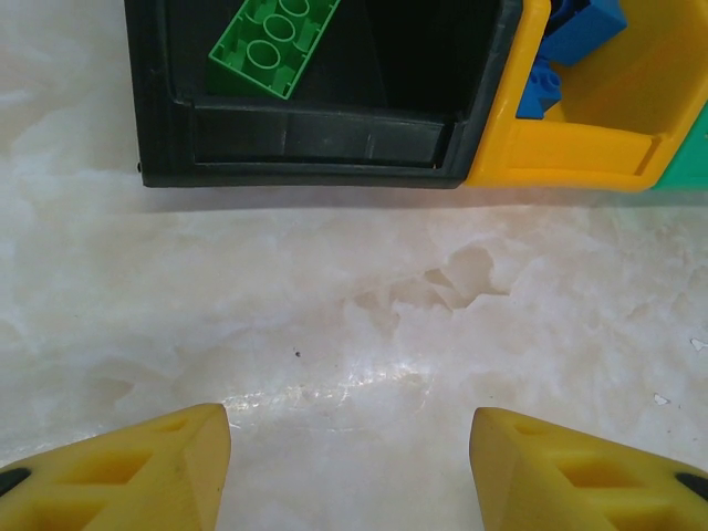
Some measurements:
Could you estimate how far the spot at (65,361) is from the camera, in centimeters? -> 13.5 centimeters.
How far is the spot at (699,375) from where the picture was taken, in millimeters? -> 242 millimeters.
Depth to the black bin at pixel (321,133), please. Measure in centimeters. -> 14.9 centimeters.
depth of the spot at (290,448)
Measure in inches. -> 6.0 inches.
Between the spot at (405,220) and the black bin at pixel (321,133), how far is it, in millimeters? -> 65 millimeters.
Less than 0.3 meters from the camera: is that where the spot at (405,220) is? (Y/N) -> Y.
